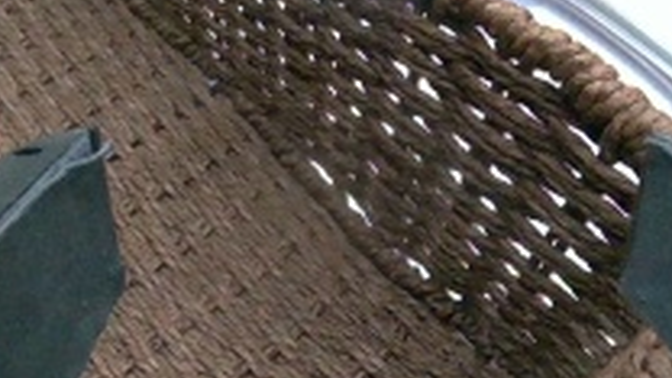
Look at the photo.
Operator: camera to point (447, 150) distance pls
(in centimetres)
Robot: 19.9 centimetres.
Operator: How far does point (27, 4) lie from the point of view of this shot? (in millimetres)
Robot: It's 322 millimetres away.
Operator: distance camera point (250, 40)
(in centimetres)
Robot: I'd estimate 25.8 centimetres.
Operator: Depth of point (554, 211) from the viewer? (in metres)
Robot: Approximately 0.177 metres.
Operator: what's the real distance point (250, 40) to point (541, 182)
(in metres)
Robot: Around 0.127 metres, point to point.
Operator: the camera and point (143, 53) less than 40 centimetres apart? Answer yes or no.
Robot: yes
